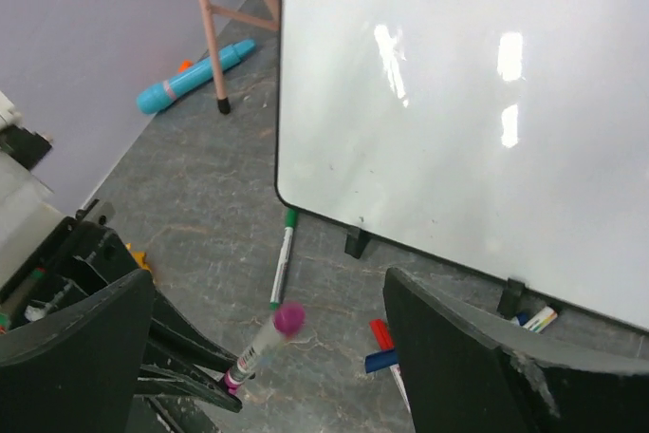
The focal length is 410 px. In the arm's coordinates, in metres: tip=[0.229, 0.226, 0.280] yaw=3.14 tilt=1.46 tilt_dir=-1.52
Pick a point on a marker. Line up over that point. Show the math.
Marker: pixel (282, 327)
Spot straight below the gripper: (410, 398)
Offset right in the picture ≈ 0.004 m
Offset up in the picture ≈ -0.018 m, after correcting for the viewing angle (in raw pixels, the point is above the landing spot)
Picture right, in the arm's axes = (cos(yaw), sin(yaw)) = (cos(3.14), sin(3.14)) = (-1.000, 0.002)
Picture up, in the arm's axes = (-sin(yaw), cos(yaw)) = (-0.002, -1.000)
Move = offset right * picture right + offset up * picture up = 0.004 * (-1.000, 0.002) + (-0.018) * (-0.002, -1.000) = (-0.004, 0.018) m
Target = tip + move = (0.229, 0.226) + (-0.004, 0.018) = (0.225, 0.244) m
Length of the move = sqrt((-0.004)^2 + 0.018^2) = 0.018 m
Already lined up (within 0.02 m)? 0.018 < 0.02, so yes
